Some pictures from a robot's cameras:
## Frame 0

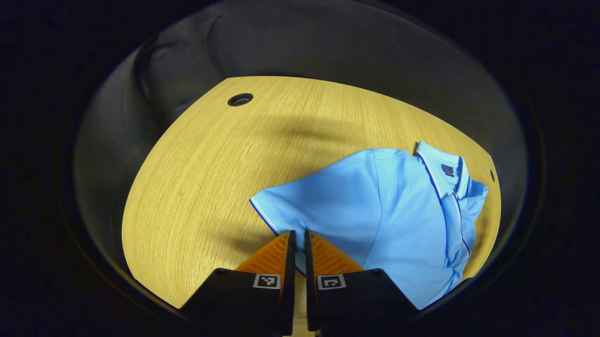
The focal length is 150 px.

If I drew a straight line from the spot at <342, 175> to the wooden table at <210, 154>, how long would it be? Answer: 7.4 inches
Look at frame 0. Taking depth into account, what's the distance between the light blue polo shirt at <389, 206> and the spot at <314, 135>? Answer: I get 5.8 inches.
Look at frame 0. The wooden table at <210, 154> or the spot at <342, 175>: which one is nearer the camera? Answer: The spot at <342, 175> is in front.
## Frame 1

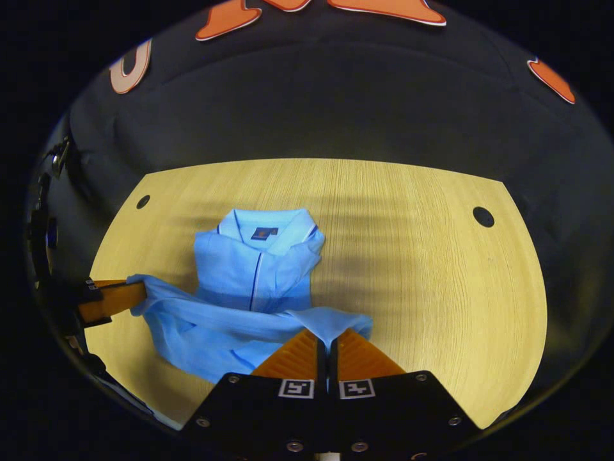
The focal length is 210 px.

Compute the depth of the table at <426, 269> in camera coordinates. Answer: 10.3 inches, roughly.
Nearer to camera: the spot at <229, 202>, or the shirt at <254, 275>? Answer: The shirt at <254, 275>.
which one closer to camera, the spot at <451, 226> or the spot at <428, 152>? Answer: The spot at <451, 226> is closest.
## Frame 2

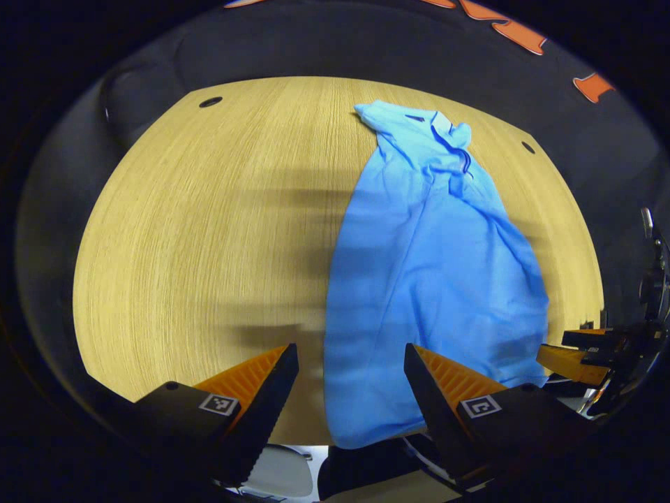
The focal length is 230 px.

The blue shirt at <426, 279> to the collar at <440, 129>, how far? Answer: I'd say 13.2 inches.
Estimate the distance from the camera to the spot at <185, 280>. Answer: It's 8.0 inches away.
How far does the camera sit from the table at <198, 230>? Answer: 8.9 inches, roughly.
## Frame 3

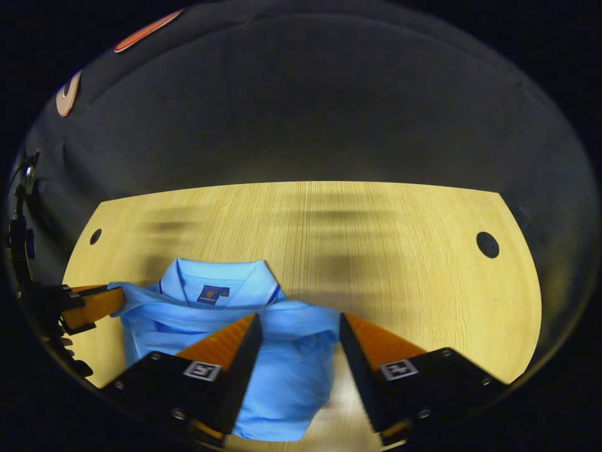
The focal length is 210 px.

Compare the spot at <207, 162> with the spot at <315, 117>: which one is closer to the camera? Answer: The spot at <315, 117> sits closer.
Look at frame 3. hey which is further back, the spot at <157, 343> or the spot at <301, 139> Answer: The spot at <301, 139> is farther.
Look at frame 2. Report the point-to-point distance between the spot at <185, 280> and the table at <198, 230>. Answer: About 2.6 inches, straight-line.
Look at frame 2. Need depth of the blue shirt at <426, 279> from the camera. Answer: The camera is 8.5 inches from the blue shirt at <426, 279>.
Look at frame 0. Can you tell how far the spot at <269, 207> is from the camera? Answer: Close to 5.8 inches.
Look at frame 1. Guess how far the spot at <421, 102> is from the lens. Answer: I'd say 9.8 inches.
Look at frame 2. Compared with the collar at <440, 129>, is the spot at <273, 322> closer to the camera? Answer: Yes
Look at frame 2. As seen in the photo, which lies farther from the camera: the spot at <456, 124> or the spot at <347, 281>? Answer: The more distant is the spot at <456, 124>.
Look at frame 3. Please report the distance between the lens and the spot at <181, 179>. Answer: I'd say 14.2 inches.
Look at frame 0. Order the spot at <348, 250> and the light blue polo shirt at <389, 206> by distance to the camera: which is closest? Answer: the spot at <348, 250>
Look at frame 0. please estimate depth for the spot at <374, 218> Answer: Somewhere near 5.6 inches.
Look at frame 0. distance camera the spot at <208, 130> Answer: 8.7 inches or so.
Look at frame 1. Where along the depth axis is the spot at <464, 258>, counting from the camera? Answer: Its depth is about 10.3 inches.
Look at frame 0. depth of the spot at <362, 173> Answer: Estimated at 6.6 inches.
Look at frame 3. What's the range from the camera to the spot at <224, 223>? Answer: 12.6 inches or so.
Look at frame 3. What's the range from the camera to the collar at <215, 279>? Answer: Its depth is about 9.6 inches.
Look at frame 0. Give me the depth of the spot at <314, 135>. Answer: It's 8.3 inches away.
